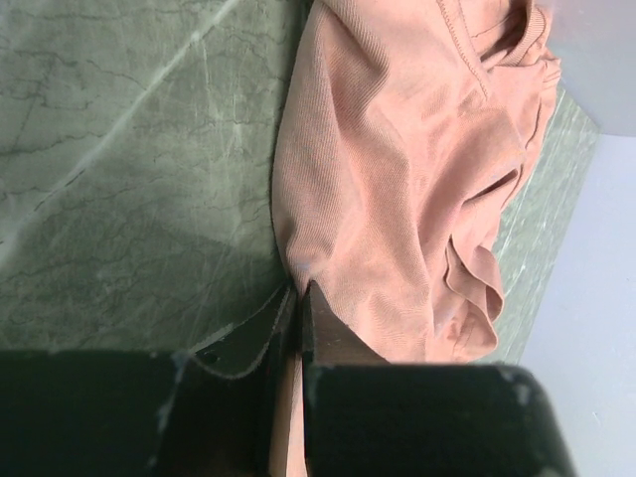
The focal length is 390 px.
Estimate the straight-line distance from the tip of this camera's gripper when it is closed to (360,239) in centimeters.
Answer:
3.0

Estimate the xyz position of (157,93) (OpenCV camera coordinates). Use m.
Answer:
(-0.038, -0.036, 0.093)

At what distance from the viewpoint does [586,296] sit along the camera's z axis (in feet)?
2.170

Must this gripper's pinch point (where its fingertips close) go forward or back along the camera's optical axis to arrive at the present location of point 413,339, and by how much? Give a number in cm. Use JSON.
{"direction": "forward", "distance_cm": 4.4}

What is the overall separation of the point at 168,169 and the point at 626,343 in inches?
30.86

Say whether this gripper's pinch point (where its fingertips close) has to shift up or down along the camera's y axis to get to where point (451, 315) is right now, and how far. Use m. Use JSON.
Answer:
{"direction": "down", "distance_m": 0.031}

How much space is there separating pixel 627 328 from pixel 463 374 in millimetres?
787

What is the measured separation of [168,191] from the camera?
0.103 m

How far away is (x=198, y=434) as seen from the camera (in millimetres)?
38

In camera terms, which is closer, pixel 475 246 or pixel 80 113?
pixel 80 113

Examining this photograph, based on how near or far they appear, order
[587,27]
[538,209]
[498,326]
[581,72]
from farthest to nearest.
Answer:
[498,326] → [538,209] → [581,72] → [587,27]

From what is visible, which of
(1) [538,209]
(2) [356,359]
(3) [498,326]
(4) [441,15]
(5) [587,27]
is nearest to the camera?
(2) [356,359]

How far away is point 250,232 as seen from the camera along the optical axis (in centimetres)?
13.0

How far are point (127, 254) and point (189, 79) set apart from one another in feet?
0.157

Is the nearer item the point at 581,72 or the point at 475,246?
the point at 475,246

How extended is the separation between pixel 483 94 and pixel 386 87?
6.7 cm

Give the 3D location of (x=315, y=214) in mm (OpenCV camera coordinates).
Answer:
(0, -9, 130)

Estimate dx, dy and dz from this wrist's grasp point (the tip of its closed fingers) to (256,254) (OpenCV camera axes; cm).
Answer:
(-1.5, -1.3, -1.5)

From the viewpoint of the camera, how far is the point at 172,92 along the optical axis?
0.096m

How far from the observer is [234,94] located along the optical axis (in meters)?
0.109

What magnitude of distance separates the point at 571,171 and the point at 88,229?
1.949 ft

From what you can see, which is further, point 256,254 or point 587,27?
point 587,27

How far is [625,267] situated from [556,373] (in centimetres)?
22.2

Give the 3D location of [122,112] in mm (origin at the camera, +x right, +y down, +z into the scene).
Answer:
(-45, -30, 89)

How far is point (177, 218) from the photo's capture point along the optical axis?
0.354 feet

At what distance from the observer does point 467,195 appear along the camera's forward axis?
0.607 ft

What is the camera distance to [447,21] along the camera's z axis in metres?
0.132
